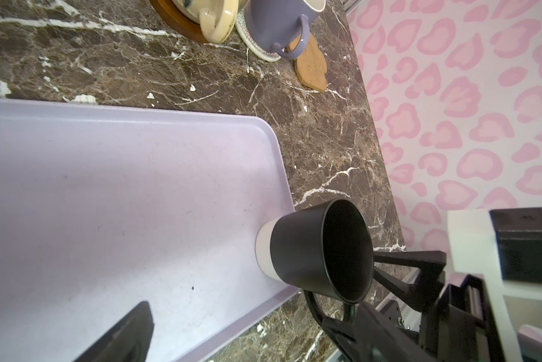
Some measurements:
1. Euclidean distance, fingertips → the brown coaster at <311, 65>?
Around 44.3 cm, I'd say.
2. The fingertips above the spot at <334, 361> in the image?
Yes.
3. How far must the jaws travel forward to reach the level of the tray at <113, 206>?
Still 9.7 cm.
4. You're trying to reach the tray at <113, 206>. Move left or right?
left
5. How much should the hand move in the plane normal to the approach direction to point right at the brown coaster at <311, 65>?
Move the gripper 12.3 cm right and 10.5 cm up.
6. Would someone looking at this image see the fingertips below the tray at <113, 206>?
Yes.
